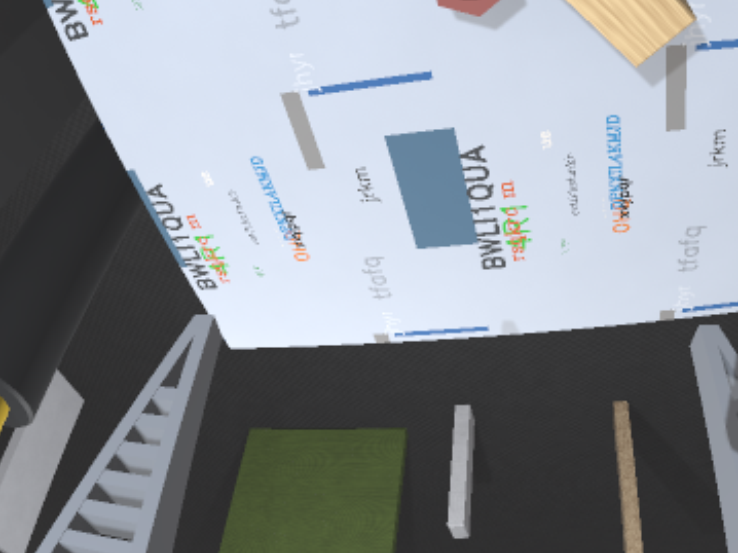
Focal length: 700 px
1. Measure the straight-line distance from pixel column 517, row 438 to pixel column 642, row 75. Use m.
They're about 2.032 m apart.
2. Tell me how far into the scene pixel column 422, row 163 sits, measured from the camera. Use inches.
Somewhere near 11.4 in.
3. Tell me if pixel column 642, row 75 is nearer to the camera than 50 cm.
Yep.
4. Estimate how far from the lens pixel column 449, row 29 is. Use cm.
24.3 cm, roughly.
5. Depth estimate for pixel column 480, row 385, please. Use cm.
Estimated at 195.4 cm.
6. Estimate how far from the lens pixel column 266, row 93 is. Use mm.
The camera is 276 mm from pixel column 266, row 93.
